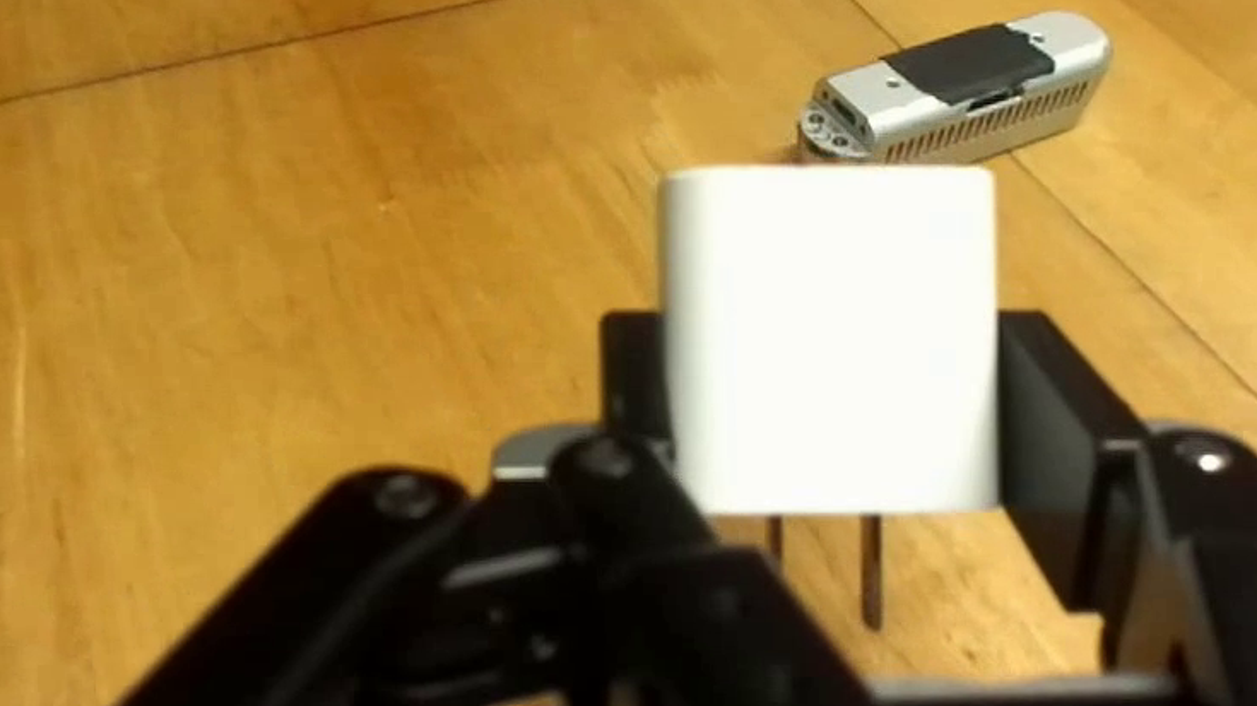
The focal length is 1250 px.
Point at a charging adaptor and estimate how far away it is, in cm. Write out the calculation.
Pixel: (830, 341)
Edges: (664, 396), (994, 396)
Size in pixels = 994 − 664 = 330 px
Real size ≈ 4.0 cm
Depth = focal length × real size / size in pixels = 1250 × 4.0 / 330 = 15.2 cm
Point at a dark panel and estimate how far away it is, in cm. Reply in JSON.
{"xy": [963, 86], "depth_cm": 29.9}
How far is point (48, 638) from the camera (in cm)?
21.4
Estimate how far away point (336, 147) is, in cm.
31.1
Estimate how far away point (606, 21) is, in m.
0.36
